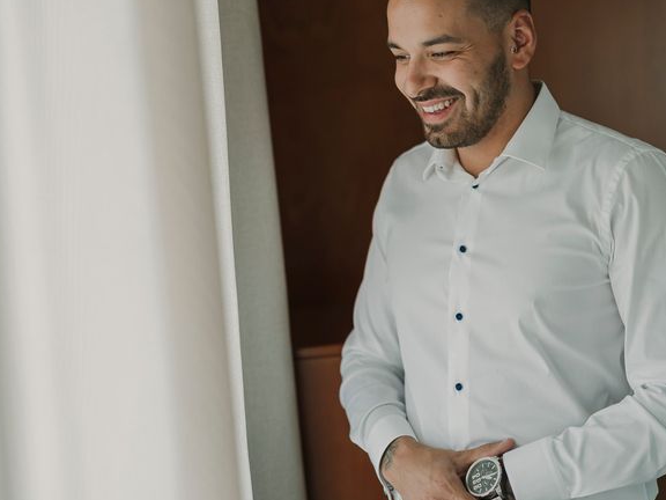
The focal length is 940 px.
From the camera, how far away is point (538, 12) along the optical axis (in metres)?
2.25

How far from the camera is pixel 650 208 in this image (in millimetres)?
1413

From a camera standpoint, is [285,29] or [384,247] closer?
[384,247]

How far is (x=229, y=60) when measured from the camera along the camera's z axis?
184 cm

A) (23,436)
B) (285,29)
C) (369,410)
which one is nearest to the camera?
(23,436)

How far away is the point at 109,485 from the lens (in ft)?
4.66

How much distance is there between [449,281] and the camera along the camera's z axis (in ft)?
5.19

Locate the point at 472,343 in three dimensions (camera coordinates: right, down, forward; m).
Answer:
(0.23, 0.15, 1.53)

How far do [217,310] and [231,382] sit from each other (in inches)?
5.0

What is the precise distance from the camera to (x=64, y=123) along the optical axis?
138 cm

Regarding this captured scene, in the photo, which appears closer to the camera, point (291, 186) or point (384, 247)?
point (384, 247)

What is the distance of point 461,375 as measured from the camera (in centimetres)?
154

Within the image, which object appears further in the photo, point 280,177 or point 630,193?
point 280,177

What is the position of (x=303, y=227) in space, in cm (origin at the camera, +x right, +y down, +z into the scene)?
(-8, -6, 247)

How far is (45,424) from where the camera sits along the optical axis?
1.36m

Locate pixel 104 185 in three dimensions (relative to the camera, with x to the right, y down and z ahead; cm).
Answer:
(-35, -10, 142)

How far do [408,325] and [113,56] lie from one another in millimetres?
666

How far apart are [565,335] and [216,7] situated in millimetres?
787

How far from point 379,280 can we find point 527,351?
0.37 meters

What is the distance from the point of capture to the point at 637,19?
7.09ft

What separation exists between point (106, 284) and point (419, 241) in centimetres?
55

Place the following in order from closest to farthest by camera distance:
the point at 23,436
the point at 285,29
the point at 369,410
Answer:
the point at 23,436, the point at 369,410, the point at 285,29

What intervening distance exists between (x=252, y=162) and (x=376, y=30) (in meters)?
0.77
